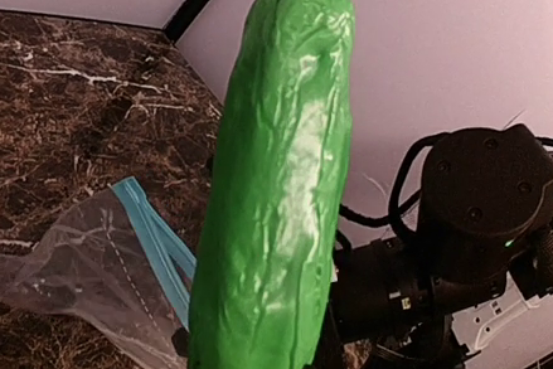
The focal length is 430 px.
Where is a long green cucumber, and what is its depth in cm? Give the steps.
Position in the image: (262, 278)
Opposite edges: (207, 212), (334, 232)
Apparent size = √((334 - 207)² + (232 - 212)²) = 129 px
Real size ≈ 2.7 cm
Depth = focal length × real size / apparent size = 430 × 2.7 / 129 = 9.0 cm
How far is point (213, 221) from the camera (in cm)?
8.8
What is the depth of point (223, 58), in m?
0.893
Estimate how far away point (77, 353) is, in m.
0.319
